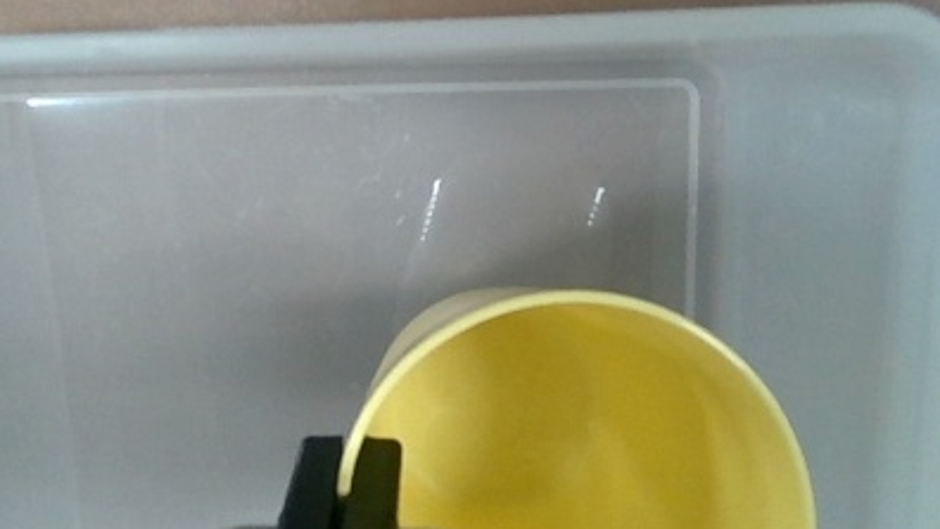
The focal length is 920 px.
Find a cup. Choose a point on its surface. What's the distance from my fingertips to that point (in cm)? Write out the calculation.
Where the fingertips would meet: pixel (348, 526), depth ≈ 16.4 cm
Cup: pixel (589, 463), depth ≈ 21.9 cm
Ahead = object depth - fingertip depth = 21.9 - 16.4 = 5.5 cm
Right of the fingertips ≈ 5.4 cm
Down from the fingertips ≈ 0.6 cm
Total distance = √(ahead² + right² + down²) = √(5.5² + 5.4² + 0.6²) = 7.7 cm
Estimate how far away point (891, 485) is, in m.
0.15
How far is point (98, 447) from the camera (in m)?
0.26
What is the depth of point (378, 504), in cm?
13.7
